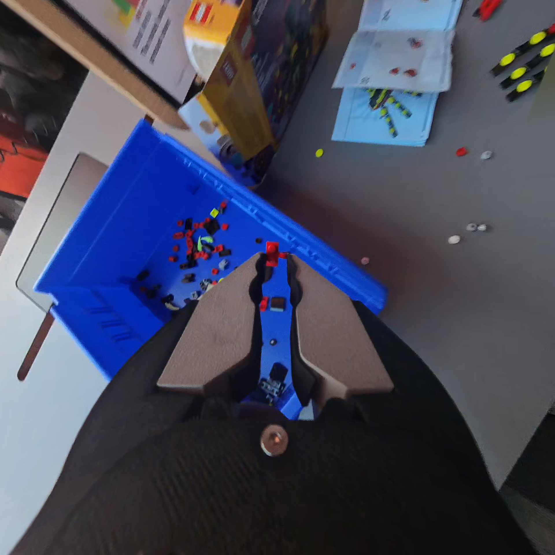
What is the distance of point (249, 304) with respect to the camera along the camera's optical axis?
0.304 ft

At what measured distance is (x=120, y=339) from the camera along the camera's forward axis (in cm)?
25.7

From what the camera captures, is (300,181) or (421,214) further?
(300,181)

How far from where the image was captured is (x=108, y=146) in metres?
0.377

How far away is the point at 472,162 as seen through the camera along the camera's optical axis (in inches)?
9.75

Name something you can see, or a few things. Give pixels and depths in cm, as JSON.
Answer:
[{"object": "box", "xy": [240, 90], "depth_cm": 20.1}]

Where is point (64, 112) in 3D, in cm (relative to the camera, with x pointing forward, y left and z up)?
(145.6, 133.3, 103.1)

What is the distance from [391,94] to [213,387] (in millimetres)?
345

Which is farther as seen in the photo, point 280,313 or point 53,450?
point 53,450

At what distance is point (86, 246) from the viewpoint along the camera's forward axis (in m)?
0.263

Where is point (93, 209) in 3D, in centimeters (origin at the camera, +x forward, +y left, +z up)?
(24.6, 19.4, 7.2)

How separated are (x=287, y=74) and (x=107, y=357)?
0.348 metres

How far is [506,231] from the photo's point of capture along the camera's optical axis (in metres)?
0.236

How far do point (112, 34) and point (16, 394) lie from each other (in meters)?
0.522

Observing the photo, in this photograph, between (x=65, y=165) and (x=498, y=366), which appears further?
(x=65, y=165)

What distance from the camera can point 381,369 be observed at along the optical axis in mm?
68

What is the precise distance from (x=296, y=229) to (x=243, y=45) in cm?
15.0

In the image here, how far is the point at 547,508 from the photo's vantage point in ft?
0.819
